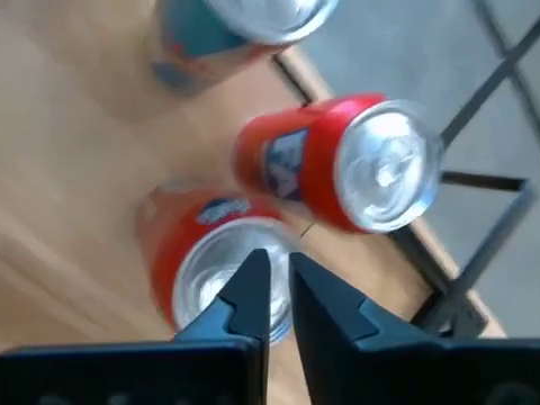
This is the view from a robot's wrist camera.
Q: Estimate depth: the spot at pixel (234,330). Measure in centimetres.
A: Estimated at 6.0 centimetres.
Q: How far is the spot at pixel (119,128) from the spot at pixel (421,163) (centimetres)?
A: I get 17.6 centimetres.
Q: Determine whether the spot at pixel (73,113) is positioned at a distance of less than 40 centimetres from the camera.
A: Yes
